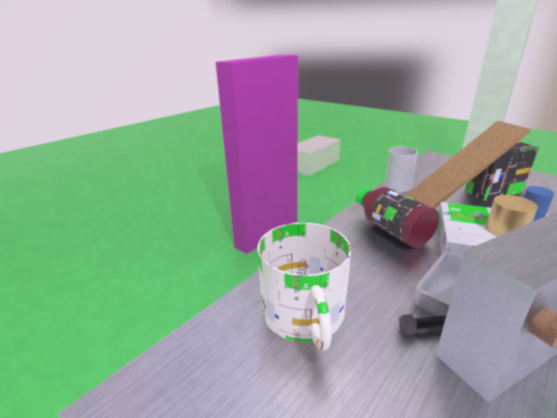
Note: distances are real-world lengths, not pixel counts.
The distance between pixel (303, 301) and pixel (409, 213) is 230 millimetres.
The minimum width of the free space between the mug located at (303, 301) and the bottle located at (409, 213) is 136 millimetres.
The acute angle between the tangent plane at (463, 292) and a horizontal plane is 90 deg.
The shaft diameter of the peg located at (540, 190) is 32 millimetres.
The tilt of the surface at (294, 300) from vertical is 0 deg.
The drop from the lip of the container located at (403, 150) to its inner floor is 69 millimetres.
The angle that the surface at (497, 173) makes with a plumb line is 0 deg.
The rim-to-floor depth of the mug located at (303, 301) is 83 millimetres.
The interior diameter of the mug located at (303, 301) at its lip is 92 millimetres.
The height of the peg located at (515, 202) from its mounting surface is 43 millimetres.
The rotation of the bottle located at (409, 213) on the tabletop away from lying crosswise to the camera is 60 deg.
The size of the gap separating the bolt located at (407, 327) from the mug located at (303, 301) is 56 millimetres.
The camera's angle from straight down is 62 deg.
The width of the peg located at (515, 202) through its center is 48 millimetres.
